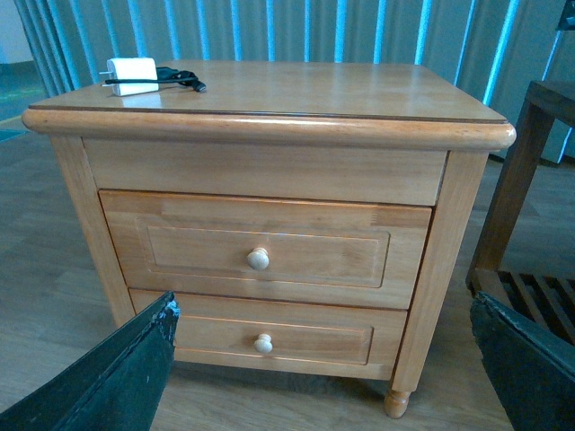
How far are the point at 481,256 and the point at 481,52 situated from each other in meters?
1.055

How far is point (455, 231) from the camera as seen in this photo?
378 mm

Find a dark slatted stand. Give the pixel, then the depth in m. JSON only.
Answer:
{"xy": [521, 180], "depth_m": 0.725}

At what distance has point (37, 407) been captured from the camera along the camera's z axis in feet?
0.203

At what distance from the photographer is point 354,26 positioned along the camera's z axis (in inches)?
56.71

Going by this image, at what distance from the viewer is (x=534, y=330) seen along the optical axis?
7.9 centimetres

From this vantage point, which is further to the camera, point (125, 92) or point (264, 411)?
point (264, 411)

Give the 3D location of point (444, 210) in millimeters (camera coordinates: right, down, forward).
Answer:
(160, -10, 365)

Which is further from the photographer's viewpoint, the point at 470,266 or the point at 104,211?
the point at 470,266

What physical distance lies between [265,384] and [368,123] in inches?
20.31

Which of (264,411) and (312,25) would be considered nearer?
(264,411)

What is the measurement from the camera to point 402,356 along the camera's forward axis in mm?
493

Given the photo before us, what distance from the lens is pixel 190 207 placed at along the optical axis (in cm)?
40.0

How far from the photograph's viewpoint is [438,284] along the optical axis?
419 millimetres

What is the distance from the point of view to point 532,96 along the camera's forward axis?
2.065 feet

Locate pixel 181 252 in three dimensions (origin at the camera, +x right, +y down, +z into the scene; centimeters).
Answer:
(-13.1, 4.0, 43.6)

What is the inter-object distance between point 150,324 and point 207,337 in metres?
0.464
